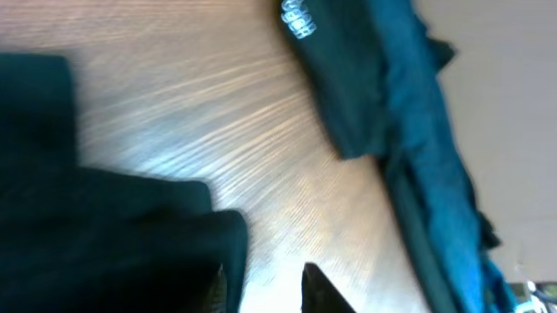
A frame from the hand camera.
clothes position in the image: <66, 234>
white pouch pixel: No white pouch in this image.
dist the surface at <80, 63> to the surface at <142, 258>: 6.9 centimeters.
